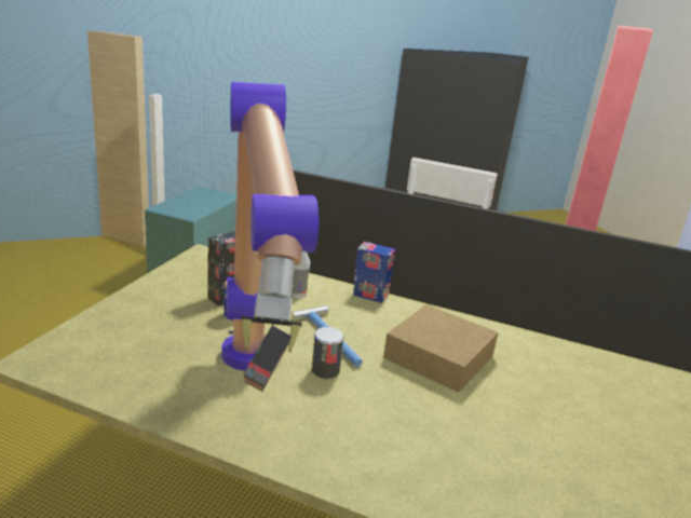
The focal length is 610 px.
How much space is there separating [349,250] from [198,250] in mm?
575

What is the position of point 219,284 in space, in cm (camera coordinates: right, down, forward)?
(-36.6, 7.4, 176.0)

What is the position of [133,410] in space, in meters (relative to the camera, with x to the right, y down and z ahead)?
(-0.470, 0.336, 1.334)

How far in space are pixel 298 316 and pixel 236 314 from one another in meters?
0.318

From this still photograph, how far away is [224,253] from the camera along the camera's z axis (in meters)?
1.729

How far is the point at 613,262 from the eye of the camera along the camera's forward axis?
2011 millimetres

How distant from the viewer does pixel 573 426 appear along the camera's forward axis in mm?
1447

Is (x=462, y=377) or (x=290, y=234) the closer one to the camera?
(x=290, y=234)

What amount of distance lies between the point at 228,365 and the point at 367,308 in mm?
519

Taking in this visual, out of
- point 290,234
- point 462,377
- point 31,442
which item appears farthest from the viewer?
point 31,442

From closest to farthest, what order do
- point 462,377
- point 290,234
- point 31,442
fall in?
point 290,234, point 462,377, point 31,442

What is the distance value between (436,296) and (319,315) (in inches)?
25.51

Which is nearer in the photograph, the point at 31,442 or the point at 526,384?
the point at 526,384

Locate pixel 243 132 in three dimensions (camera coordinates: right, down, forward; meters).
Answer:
(-0.212, -0.263, 1.258)

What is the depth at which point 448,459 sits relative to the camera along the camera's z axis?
1302mm

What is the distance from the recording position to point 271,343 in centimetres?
96.4

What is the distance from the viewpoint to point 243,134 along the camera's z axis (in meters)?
1.291

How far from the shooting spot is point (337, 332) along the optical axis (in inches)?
59.47

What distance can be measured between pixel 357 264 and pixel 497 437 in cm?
70.4

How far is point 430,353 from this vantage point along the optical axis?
60.46 inches

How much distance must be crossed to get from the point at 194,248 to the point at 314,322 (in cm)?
64.3

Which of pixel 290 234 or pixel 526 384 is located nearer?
pixel 290 234

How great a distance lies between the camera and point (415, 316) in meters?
1.693
